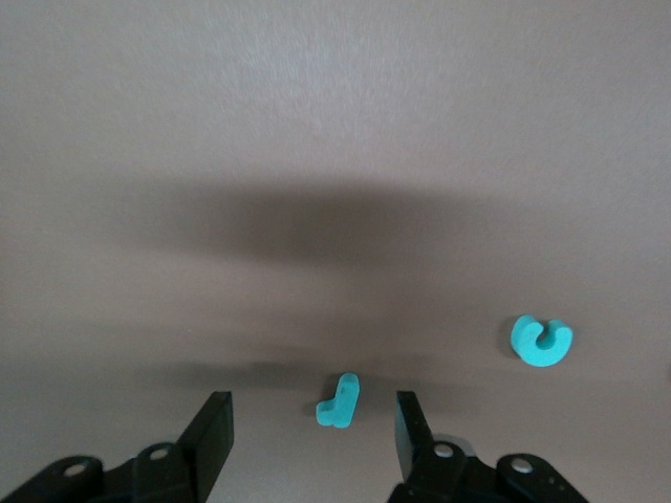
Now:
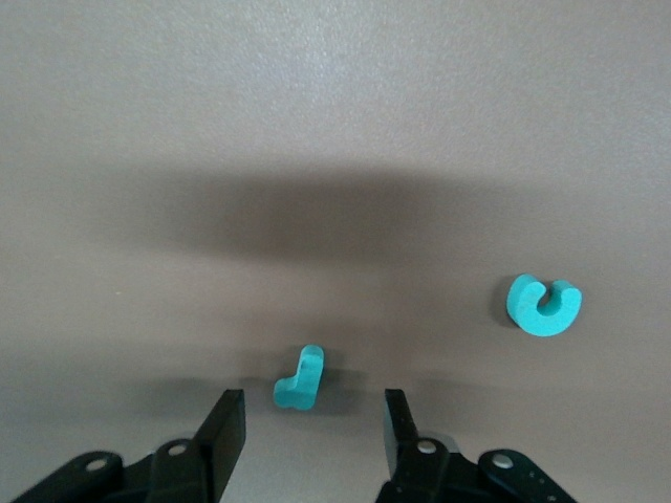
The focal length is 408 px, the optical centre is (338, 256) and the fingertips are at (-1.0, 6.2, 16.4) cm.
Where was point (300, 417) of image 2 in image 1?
[337, 433]
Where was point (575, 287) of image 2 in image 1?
[567, 326]
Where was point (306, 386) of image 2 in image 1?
[344, 408]
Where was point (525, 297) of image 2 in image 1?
[526, 334]
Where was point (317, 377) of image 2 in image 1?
[353, 400]
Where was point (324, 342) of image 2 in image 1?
[359, 370]
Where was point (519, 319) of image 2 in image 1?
[521, 352]
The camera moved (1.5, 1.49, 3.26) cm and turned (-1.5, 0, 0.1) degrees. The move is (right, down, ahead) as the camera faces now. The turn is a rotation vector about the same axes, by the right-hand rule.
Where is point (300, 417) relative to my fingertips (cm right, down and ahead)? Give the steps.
Same point in image 1: (337, 433)
Lens distortion: small
Corrected for the turn = (337, 433) rotated by (1.5, 0, -0.1) degrees = (337, 420)
Parallax in x = 337 − 300 = 37 px
Pixels from centre = 337 − 338 = -1 px
Depth = (focal length × move right − pixels from centre × move ahead) ÷ parallax = (408 × 1.5 − (-1) × 3.26) ÷ 37 = (612 − (-3.26)) ÷ 37 = 615.26 ÷ 37 = 16.6 cm
Right of the camera = (x − centre x) × depth ÷ focal length = (300 − 338) × 16.6 ÷ 408 = -1.5 cm
Down from the camera = (y − centre y) × depth ÷ focal length = (417 − 256) × 16.6 ÷ 408 = 6.6 cm
Offset = (right, down, depth) − fingertips = (-1.5, 6.6, 16.6) − (-1.0, 6.2, 16.4) = (-0.5, 0.4, 0.2) cm
If I closed now, would that point be between the fingertips? yes
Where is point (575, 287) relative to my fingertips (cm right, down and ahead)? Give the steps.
Same point in image 1: (567, 326)
Lens distortion: small
Corrected for the turn = (567, 326) rotated by (1.5, 0, -0.1) degrees = (566, 315)
Parallax in y = 315 − 287 = 28 px
Pixels from centre = 315 − 256 = 59 px
Depth = (focal length × move down − pixels from centre × move ahead) ÷ parallax = (408 × 1.49 − 59 × 3.26) ÷ 28 = (607.92 − 192.34) ÷ 28 = 415.58 ÷ 28 = 14.8 cm
Right of the camera = (x − centre x) × depth ÷ focal length = (575 − 338) × 14.8 ÷ 408 = 8.6 cm
Down from the camera = (y − centre y) × depth ÷ focal length = (287 − 256) × 14.8 ÷ 408 = 1.1 cm
Offset = (right, down, depth) − fingertips = (8.6, 1.1, 14.8) − (-1.0, 6.2, 16.4) = (9.6, -5.1, -1.6) cm
If I closed now, would that point be between the fingertips? no
